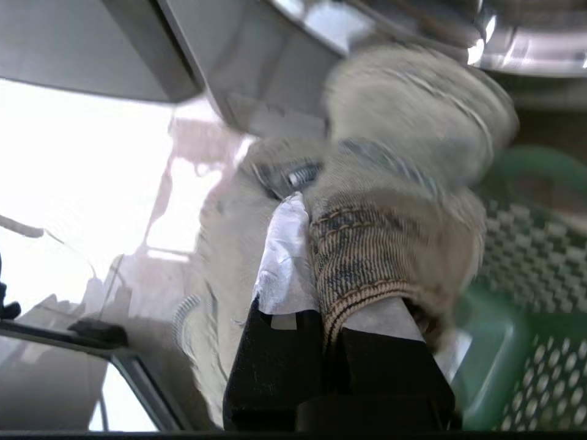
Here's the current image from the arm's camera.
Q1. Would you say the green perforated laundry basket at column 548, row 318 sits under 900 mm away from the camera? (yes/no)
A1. Yes.

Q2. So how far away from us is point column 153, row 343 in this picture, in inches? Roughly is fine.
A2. Point column 153, row 343 sits about 25 in away.

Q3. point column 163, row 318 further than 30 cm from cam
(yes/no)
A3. Yes.

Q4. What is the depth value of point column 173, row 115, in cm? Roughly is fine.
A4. Its depth is about 71 cm.

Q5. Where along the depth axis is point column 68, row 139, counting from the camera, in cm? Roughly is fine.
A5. It's 71 cm away.

